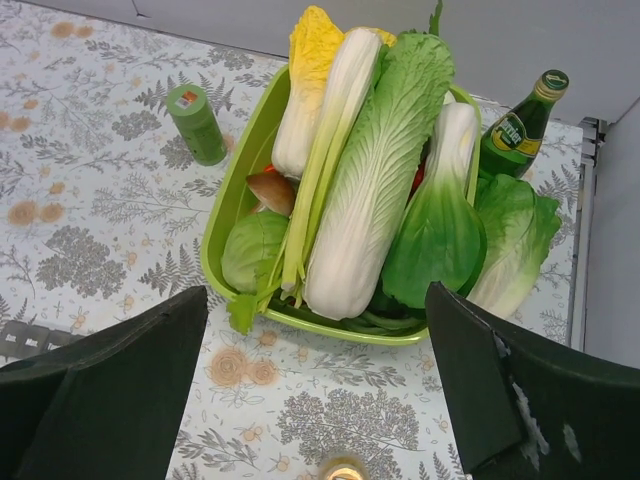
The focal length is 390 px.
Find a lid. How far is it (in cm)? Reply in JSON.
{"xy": [552, 85], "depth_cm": 36.4}
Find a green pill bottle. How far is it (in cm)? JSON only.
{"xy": [187, 104], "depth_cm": 46.9}
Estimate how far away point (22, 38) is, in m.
0.67
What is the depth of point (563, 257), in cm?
49.8
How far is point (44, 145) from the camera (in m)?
0.58
